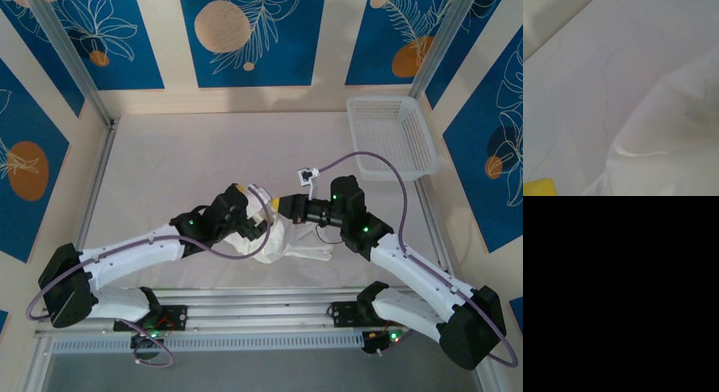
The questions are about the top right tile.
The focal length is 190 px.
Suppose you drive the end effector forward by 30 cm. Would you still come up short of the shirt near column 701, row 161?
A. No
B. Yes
A

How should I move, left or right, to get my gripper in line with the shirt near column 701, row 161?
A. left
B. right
B

